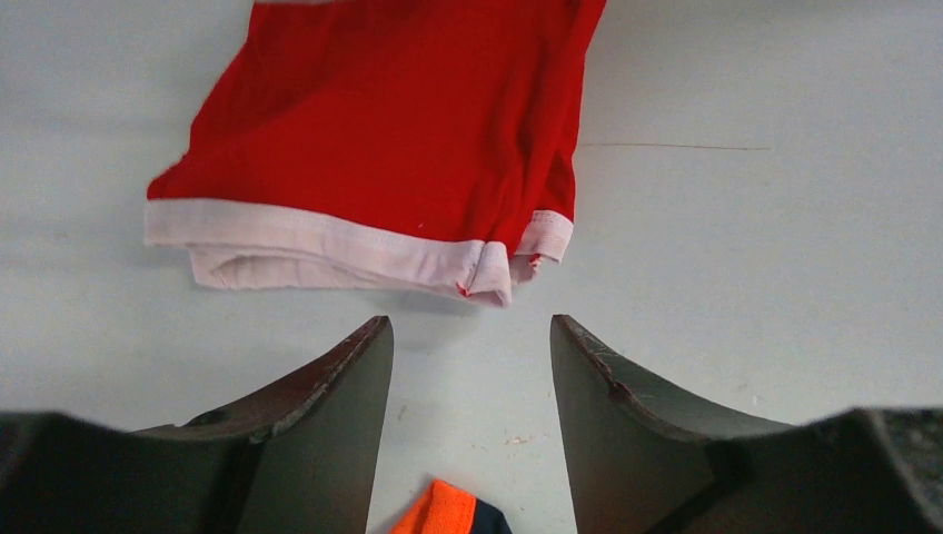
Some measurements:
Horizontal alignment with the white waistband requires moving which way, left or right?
left
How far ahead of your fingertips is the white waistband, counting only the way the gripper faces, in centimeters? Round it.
6cm
